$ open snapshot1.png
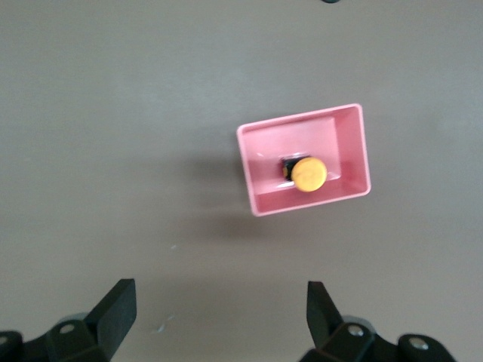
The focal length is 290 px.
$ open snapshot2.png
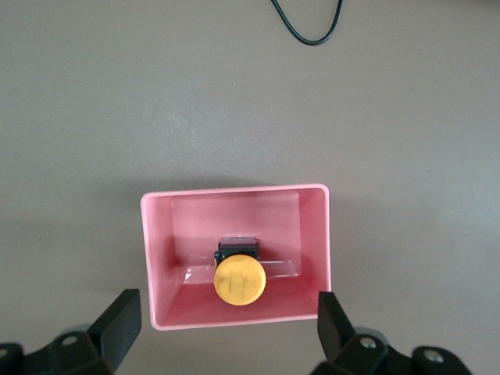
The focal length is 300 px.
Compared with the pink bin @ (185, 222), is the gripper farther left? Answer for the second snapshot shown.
Nope.
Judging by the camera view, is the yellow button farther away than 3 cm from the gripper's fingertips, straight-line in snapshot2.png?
Yep.
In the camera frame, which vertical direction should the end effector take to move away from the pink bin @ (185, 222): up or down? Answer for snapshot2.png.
Down.
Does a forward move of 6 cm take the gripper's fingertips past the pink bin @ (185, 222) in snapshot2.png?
Nope.
